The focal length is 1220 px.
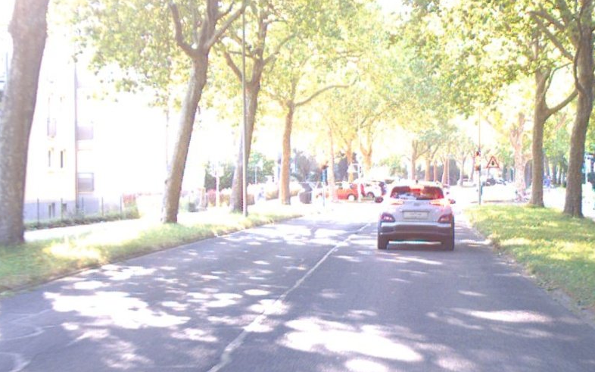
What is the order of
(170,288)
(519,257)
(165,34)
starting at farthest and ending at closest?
(165,34), (519,257), (170,288)

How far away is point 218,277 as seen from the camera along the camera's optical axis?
19.1 m

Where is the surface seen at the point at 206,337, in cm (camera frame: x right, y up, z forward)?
(-88, -140, 1199)

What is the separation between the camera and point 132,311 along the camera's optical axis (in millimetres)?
14493

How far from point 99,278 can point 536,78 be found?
1755 inches

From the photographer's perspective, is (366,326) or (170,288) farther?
(170,288)

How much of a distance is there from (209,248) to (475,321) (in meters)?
15.1

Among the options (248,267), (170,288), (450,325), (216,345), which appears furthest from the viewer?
(248,267)

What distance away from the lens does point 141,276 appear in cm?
1966

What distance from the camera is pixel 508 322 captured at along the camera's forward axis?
516 inches

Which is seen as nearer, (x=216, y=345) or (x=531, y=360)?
(x=531, y=360)

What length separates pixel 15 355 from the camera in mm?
10839

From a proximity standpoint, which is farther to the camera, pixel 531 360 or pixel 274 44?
pixel 274 44

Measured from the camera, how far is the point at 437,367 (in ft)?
32.8

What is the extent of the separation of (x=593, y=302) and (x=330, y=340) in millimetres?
4508

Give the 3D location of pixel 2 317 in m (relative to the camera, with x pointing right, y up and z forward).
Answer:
(-3.25, -1.38, 13.96)

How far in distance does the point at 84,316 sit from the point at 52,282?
4.59 metres

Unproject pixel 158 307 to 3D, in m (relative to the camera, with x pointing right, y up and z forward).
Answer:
(-1.66, -1.39, 14.95)

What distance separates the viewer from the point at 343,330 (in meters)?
12.4

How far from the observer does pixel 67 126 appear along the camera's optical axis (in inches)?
2678

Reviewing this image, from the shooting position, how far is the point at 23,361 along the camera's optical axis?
10489 mm

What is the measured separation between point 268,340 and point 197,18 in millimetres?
31129

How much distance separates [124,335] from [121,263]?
33.9 ft
